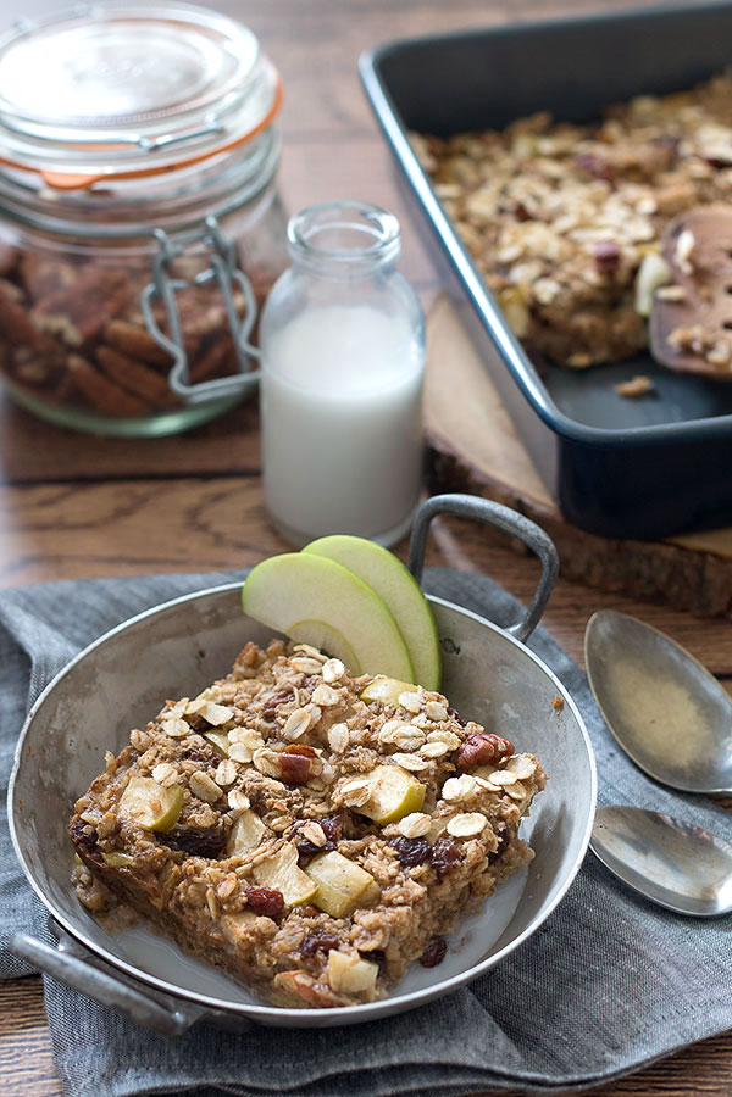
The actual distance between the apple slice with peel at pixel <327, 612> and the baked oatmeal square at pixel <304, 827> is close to 7.7 centimetres.
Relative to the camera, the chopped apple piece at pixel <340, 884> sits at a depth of 47.5 centimetres.
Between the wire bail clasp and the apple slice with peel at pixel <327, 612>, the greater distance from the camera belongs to the wire bail clasp.
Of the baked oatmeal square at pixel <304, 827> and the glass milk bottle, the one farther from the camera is the glass milk bottle.
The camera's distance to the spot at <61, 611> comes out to 61.2 centimetres.
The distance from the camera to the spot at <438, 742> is 50.2 centimetres.
